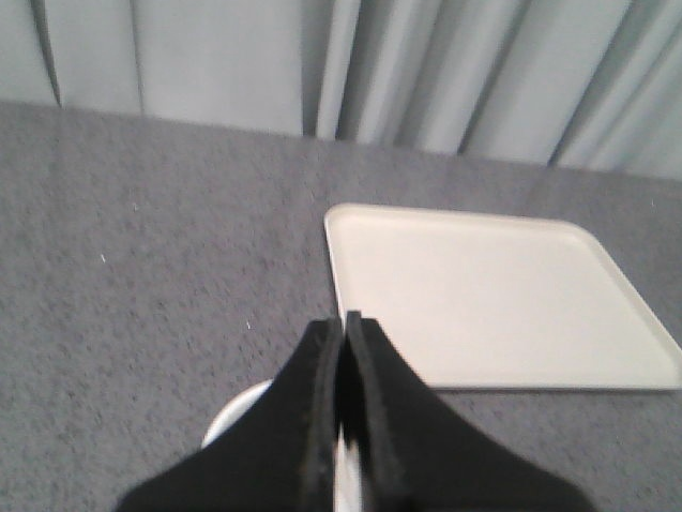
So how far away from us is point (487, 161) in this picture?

Its depth is about 0.695 m.

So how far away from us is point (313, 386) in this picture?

Its depth is about 0.088 m.

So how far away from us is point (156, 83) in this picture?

Its depth is about 0.577 m.

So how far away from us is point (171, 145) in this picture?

Its depth is about 0.568 m.

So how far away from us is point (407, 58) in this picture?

Its depth is about 0.602 m.

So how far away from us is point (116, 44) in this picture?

Its depth is about 0.541 m.

